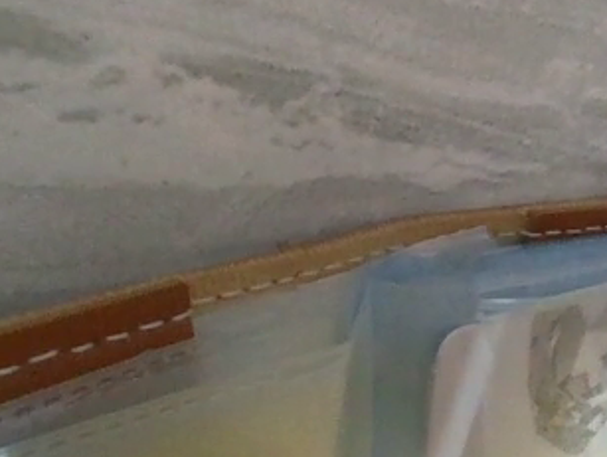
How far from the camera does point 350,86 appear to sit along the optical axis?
7.8 centimetres

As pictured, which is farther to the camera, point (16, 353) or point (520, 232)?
point (520, 232)

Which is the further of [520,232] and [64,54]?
[520,232]

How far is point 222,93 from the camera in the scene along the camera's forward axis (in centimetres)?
7.3

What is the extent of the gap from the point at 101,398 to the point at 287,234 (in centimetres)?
2.4

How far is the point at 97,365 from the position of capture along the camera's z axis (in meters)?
0.072

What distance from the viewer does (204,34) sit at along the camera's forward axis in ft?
0.232

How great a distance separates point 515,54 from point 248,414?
0.048m

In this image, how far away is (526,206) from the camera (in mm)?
91

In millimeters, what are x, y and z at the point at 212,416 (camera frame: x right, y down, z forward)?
(-9, 19, 78)

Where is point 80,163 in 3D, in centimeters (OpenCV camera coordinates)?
(-1.9, -0.6, 7.1)

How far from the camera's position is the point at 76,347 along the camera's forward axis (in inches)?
2.81

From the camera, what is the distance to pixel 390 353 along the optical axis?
0.082 meters

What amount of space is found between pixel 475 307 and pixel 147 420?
0.112 ft

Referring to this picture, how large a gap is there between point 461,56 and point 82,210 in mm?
41

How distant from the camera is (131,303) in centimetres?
7.4

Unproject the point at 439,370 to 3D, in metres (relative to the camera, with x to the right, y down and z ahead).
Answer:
(0.014, 0.015, 0.078)

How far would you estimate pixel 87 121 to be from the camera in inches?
2.75

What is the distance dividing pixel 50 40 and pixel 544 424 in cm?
6.6
